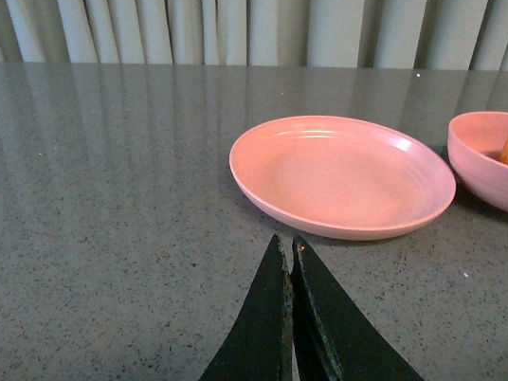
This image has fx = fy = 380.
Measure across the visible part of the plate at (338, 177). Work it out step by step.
Actual size ≈ 18.3 cm
Edges: (229, 162), (453, 194)
Size in the image = √((453 - 229)² + (194 - 162)²) = 226 px
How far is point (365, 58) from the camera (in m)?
0.744
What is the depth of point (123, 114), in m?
0.504
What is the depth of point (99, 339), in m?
0.211
